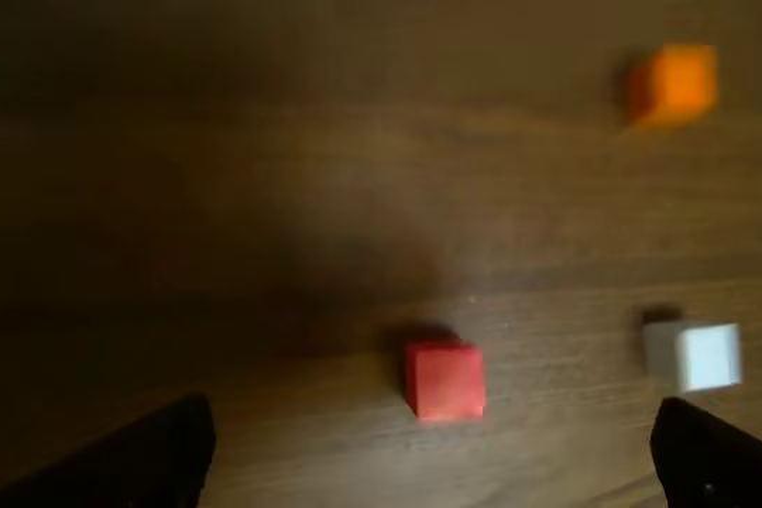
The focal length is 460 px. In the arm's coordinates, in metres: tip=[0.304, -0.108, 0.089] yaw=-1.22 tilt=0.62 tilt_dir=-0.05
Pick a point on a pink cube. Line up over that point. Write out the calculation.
Pink cube: at (445, 380)
Where the gripper would land: (378, 360)
Offset right in the image ≈ 0.024 m
Offset up in the image ≈ -0.004 m
Image right, in the arm's axes = (cos(yaw), sin(yaw)) = (cos(-1.22), sin(-1.22)) = (0.344, -0.939)
Image up, in the arm's axes = (-sin(yaw), cos(yaw)) = (0.939, 0.344)
Move = offset right × image right + offset up × image up = 0.024 × (0.344, -0.939) + (-0.004) × (0.939, 0.344) = (0.004, -0.024) m
Goal = tip + move = (0.304, -0.108) + (0.004, -0.024) = (0.308, -0.132) m
Length of the move = √(0.004² + (-0.024)²) = 0.024 m
Lined up before the move (within 0.02 m)? 0.024 ≥ 0.02, so no
